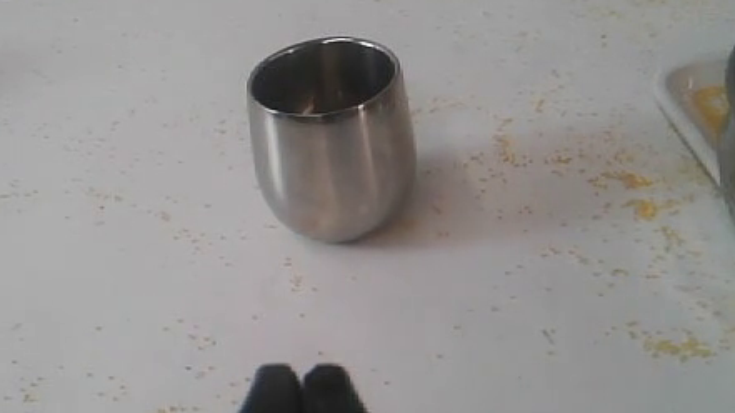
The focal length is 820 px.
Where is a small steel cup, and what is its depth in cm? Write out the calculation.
Location: (327, 97)
Opposite edges: (319, 39), (346, 240)
Apparent size = √((346 - 319)² + (240 - 39)²) = 203 px
Real size ≈ 9.4 cm
Distance = focal length × real size / apparent size = 820 × 9.4 / 203 = 38.0 cm
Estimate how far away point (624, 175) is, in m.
0.383
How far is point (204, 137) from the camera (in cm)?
46.6
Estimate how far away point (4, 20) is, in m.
0.650
